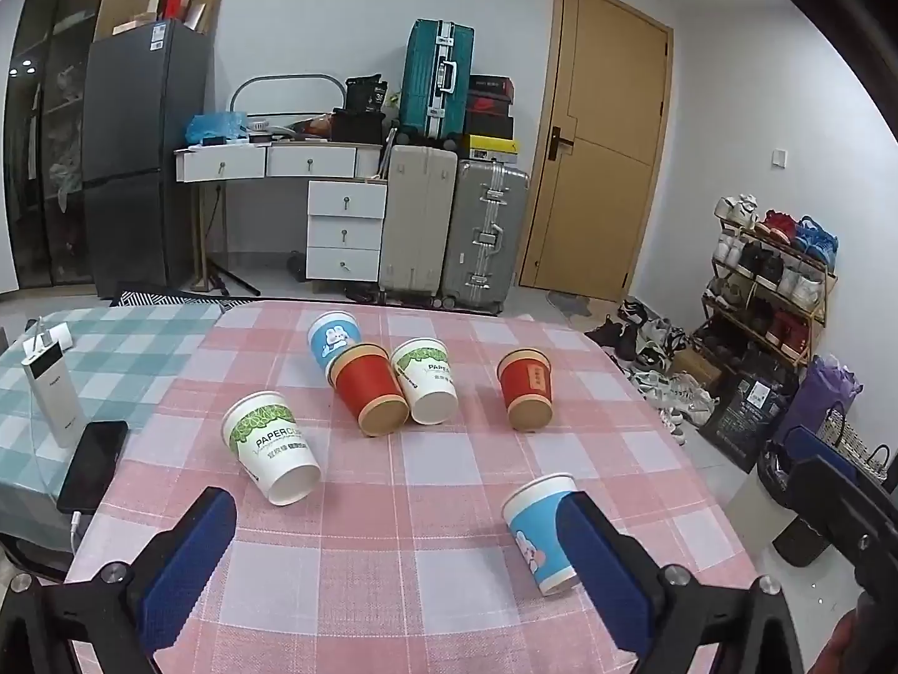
State whether the white cup at pixel (x=260, y=431) lies to the right or left of the phone as seen in the image.
1: right
2: left
1
Taking the phone as the fixed target, in which direction, right or left, must the blue paper cup at pixel (x=334, y=332) travel within the frame?
1: left
2: right
1
If the robot picked up the blue paper cup at pixel (x=334, y=332) and carried it over to the phone, would it move up or down in the image?
1: down
2: up
1
which direction in depth does the white cup at pixel (x=260, y=431) travel to get to the blue paper cup at pixel (x=334, y=332): farther from the camera or closer to it?
1: farther
2: closer
1
